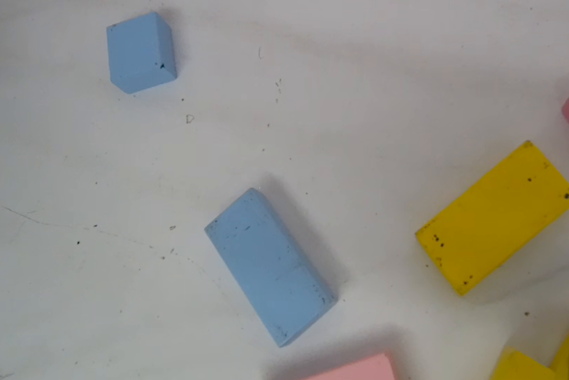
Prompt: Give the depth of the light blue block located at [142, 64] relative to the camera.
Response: Around 0.236 m.

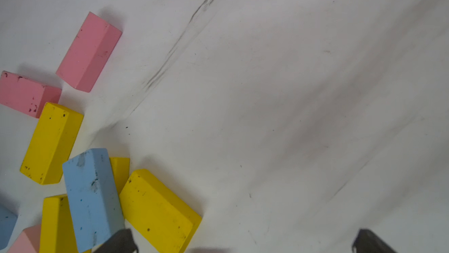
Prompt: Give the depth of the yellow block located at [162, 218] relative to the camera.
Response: Around 0.159 m.

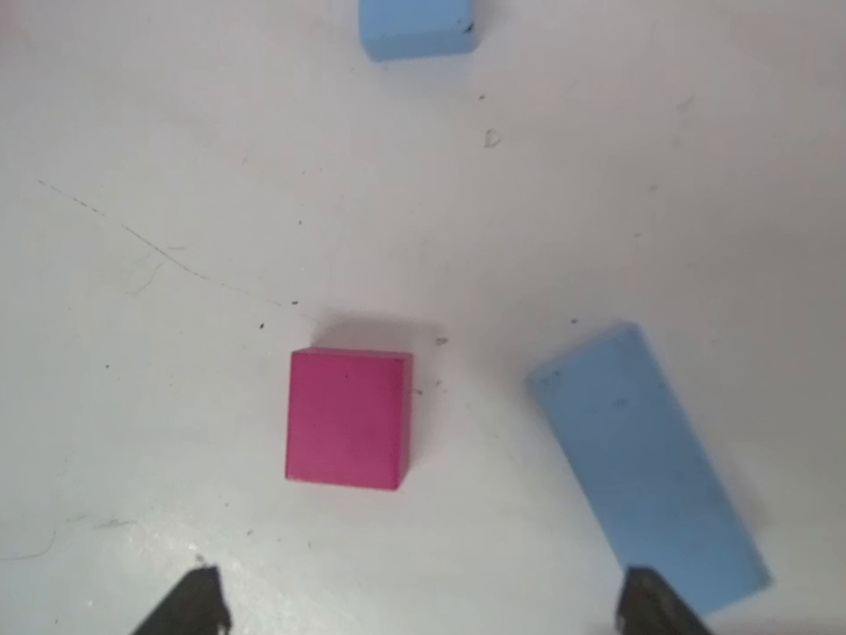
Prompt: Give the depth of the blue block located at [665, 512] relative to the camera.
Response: Around 0.135 m.

